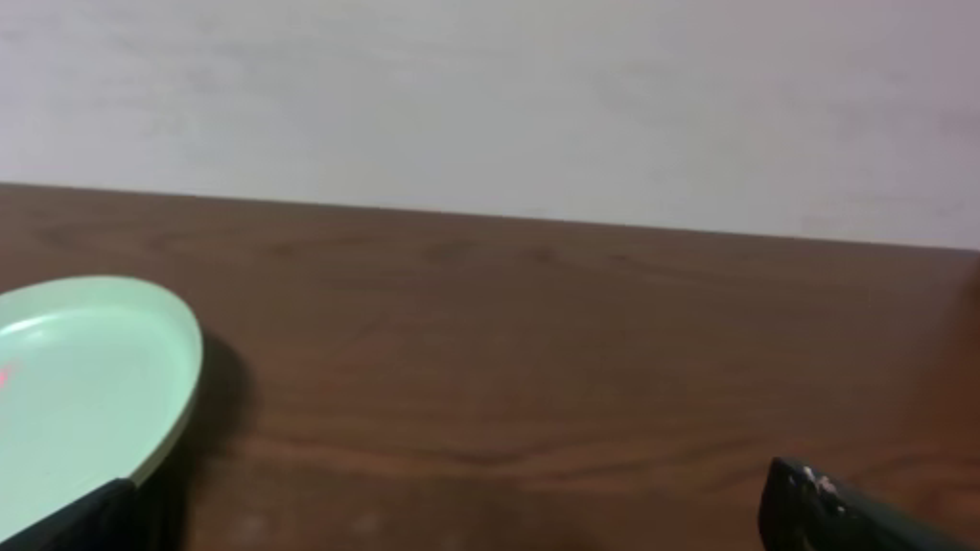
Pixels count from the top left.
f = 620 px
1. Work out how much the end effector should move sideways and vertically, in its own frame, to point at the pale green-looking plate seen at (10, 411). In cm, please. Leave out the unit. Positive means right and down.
(-22, 12)
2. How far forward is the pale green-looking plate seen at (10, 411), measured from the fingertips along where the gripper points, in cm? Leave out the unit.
19
